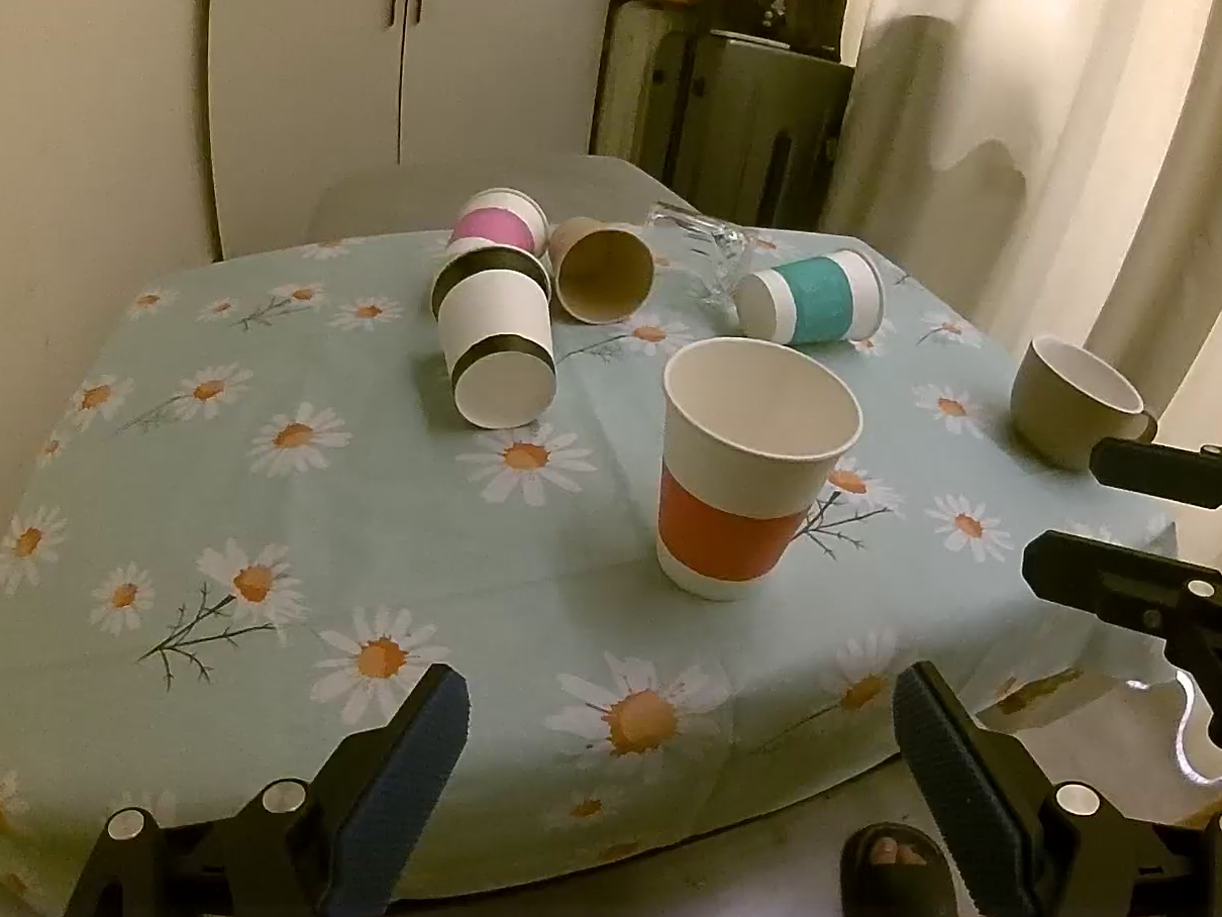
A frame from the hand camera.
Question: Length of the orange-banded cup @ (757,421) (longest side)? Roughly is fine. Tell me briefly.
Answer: Probably 4 inches.

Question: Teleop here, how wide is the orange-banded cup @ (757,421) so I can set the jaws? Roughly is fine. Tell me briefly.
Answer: Around 2 inches, I'd say.

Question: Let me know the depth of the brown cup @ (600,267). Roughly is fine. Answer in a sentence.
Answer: It's about 16 inches away.

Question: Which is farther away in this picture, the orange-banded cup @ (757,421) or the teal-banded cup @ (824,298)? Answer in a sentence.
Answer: The teal-banded cup lies farther out.

